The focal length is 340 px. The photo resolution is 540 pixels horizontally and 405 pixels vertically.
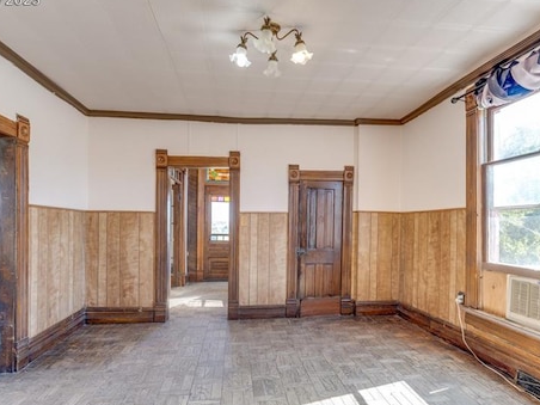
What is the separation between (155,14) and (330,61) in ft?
5.11

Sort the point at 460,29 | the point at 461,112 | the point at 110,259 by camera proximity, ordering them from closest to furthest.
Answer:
the point at 460,29 → the point at 461,112 → the point at 110,259

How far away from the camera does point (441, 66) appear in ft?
10.9

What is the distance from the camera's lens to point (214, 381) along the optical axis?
2.83 metres

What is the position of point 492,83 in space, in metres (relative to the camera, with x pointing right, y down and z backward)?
(1.97, -1.05, -3.02)

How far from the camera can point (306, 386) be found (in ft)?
8.97

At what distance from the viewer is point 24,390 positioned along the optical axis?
2714 millimetres

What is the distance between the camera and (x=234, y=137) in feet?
16.2

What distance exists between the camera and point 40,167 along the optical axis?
11.7 feet

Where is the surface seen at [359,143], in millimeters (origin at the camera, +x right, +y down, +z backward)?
(1298, -841, -4958)

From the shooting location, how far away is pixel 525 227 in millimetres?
2930

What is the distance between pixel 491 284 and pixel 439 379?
1049 mm

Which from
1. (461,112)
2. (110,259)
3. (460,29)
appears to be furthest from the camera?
(110,259)

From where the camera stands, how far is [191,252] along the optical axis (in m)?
7.65

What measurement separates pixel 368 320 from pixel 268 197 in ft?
7.24

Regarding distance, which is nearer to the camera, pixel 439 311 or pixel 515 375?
pixel 515 375

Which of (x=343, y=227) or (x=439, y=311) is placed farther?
(x=343, y=227)

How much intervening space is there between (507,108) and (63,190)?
4.78 metres

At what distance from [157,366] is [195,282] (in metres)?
4.39

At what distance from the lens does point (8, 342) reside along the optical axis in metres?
3.03

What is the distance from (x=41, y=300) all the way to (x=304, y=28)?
3615 mm

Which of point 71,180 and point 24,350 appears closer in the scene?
point 24,350

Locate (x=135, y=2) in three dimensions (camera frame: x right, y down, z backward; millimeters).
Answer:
(-917, -1359, -2412)
